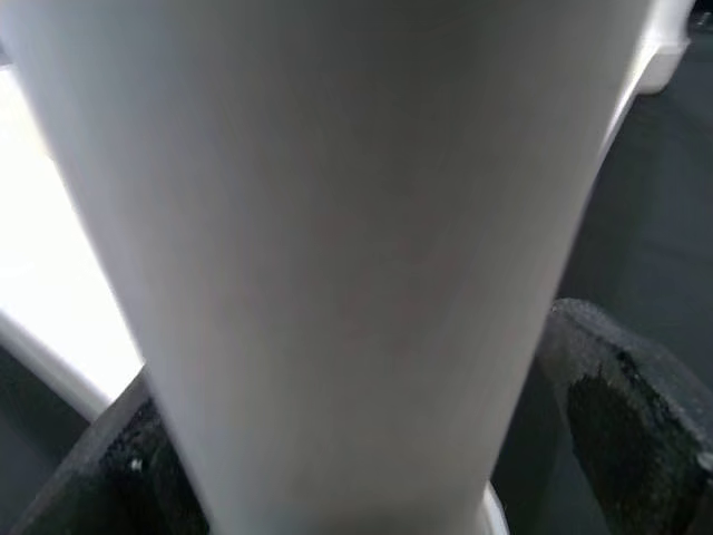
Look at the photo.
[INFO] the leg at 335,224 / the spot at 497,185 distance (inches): 0.6
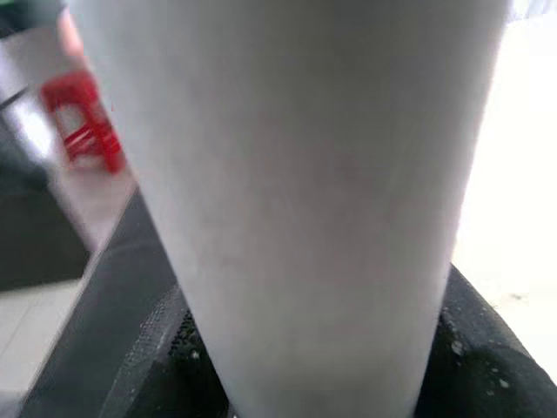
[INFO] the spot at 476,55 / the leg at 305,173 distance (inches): 0.9
